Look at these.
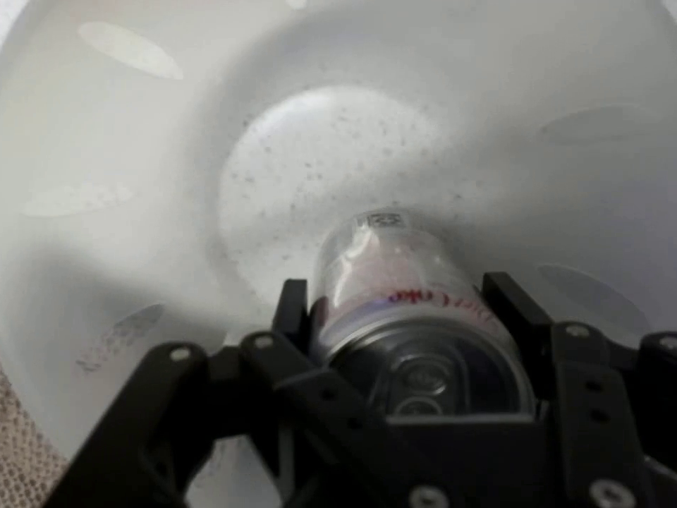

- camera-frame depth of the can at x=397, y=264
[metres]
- roughly 0.147 meters
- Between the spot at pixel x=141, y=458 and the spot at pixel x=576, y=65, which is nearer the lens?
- the spot at pixel x=141, y=458
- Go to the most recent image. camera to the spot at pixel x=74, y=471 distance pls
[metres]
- roughly 0.082 meters
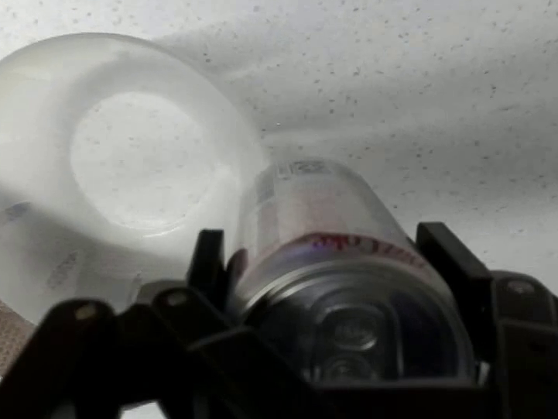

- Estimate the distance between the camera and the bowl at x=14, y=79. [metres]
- roughly 0.319 meters
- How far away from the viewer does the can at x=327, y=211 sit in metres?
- roughly 0.147 meters
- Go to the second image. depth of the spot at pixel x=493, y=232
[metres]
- roughly 0.424 meters
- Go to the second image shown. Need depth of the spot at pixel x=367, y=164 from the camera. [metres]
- roughly 0.406 meters
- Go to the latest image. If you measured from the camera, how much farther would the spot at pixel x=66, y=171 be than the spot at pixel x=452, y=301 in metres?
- roughly 0.263 meters
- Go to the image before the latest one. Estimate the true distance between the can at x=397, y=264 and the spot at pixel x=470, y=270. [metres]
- roughly 0.085 meters
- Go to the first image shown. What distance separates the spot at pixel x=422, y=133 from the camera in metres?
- roughly 0.208 meters
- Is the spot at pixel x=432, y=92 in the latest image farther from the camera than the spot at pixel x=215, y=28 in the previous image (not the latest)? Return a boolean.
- true
